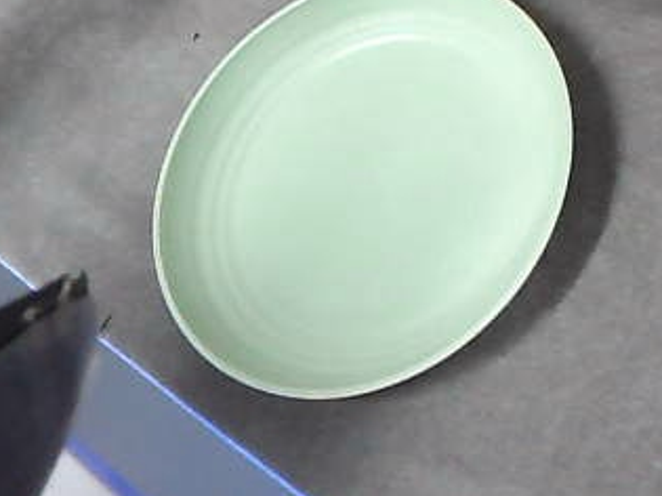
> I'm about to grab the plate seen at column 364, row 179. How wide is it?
about 195 mm
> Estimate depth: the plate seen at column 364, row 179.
about 418 mm
